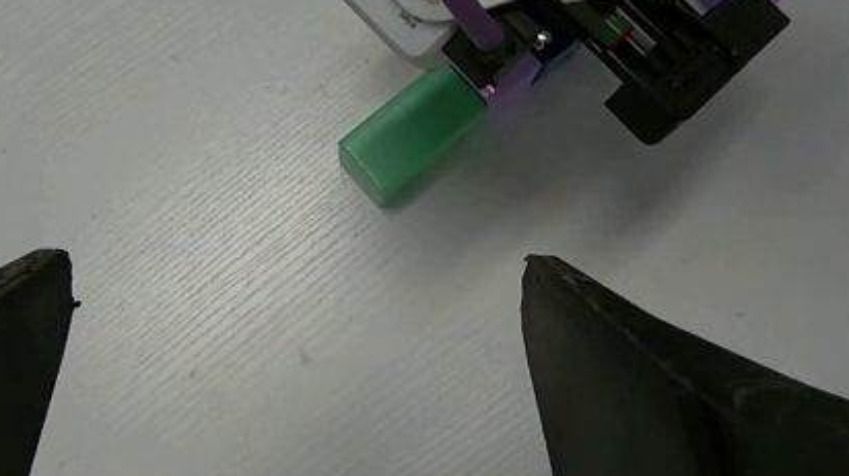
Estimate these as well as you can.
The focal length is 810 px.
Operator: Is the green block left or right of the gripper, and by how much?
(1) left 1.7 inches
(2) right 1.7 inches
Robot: (2)
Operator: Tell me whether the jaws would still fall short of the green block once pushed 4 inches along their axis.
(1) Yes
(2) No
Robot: (1)
